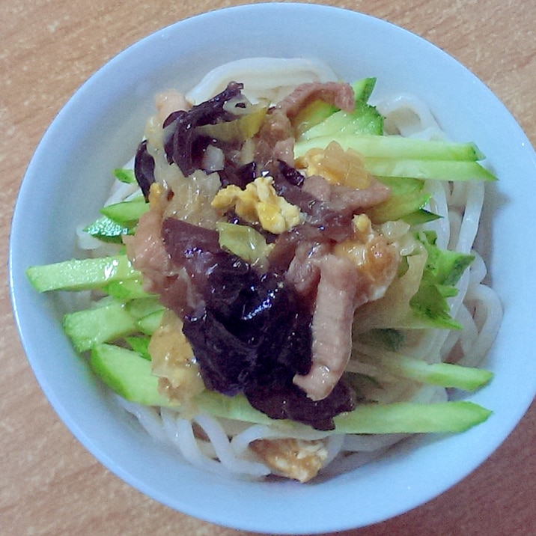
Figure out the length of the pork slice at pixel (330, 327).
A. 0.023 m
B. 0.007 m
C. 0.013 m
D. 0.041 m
D
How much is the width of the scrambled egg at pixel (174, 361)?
0.013 m
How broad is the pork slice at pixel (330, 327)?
0.011 m
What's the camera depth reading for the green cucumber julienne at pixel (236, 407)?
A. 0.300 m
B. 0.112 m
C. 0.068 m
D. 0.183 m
A
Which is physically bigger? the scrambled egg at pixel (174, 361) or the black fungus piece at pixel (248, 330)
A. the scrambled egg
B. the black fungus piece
B
